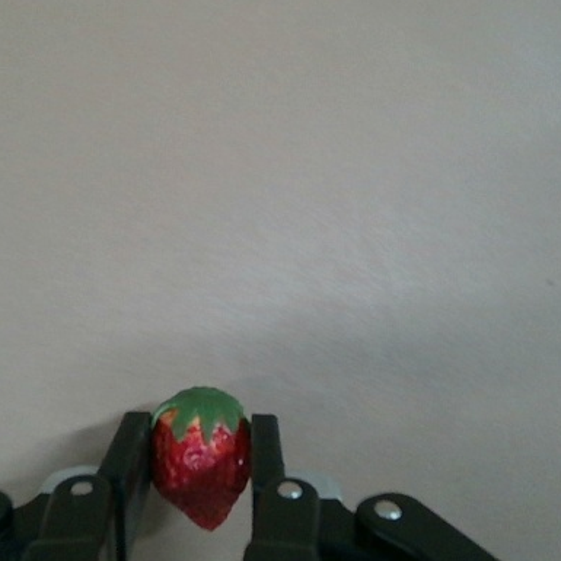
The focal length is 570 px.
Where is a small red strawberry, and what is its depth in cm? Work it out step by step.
Position in the image: (198, 424)
Opposite edges: (201, 386), (201, 526)
Span in pixels = 526 - 386 = 140 px
True span ~ 3.7 cm
Depth = focal length * true span / span in pixels = 570 * 3.7 / 140 = 15.1 cm
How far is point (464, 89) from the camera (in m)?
0.262
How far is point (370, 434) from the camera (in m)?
0.208
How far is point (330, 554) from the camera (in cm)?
10.7
